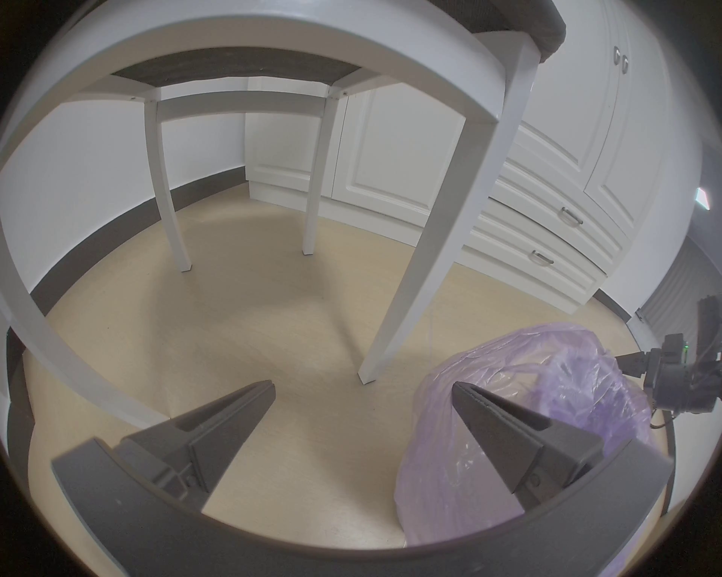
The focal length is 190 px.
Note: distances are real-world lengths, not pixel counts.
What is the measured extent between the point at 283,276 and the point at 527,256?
80.6 centimetres

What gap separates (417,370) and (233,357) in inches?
12.82

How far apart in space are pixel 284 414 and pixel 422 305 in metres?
0.24

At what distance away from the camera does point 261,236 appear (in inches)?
21.76

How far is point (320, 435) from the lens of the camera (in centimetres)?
23.0

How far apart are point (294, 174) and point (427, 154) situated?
1.509ft

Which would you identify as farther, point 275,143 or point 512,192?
point 275,143

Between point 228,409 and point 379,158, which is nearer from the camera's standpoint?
point 228,409

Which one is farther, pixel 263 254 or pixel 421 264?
pixel 263 254

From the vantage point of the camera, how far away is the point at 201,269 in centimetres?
40.2

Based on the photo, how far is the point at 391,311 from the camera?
20.0cm

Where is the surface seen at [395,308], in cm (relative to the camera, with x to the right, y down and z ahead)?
(3.5, 1.9, 19.2)

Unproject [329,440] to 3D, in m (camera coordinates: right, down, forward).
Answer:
(-0.043, 0.210, 0.228)

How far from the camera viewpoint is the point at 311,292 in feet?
1.41

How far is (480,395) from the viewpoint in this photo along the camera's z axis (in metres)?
0.07

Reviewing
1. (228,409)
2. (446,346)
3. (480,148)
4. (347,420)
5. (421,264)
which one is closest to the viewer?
(228,409)

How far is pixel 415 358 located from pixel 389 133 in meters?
0.60

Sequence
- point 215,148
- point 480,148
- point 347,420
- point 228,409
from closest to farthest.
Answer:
point 228,409 < point 480,148 < point 347,420 < point 215,148

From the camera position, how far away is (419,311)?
183 mm

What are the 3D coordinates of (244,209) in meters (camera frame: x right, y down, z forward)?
(-0.462, -0.322, 0.667)

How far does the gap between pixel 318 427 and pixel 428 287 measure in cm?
24.3

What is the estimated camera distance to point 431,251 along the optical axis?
5.49 inches

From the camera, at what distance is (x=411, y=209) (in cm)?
60.5
